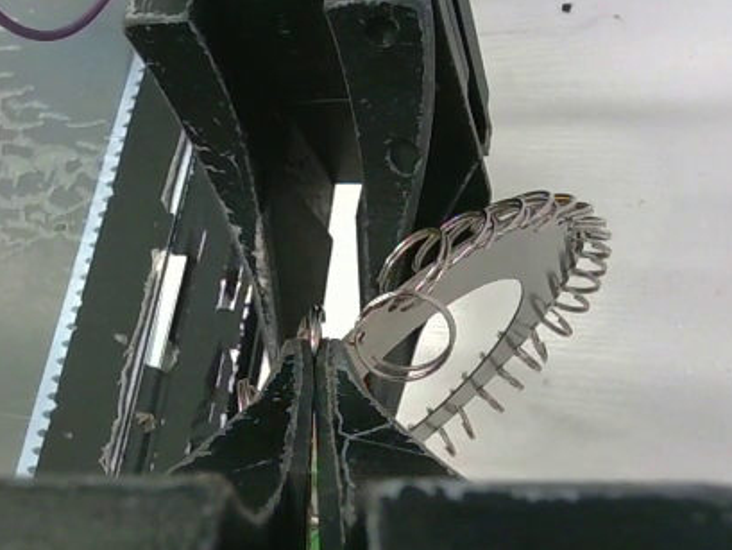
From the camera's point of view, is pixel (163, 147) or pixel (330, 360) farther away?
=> pixel (163, 147)
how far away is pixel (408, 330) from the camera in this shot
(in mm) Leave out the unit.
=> 170
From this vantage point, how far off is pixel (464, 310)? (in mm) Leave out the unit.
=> 365
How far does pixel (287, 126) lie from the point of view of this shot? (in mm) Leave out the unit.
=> 196
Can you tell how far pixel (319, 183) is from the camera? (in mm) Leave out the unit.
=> 216
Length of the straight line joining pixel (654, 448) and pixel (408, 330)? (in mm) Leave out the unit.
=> 209
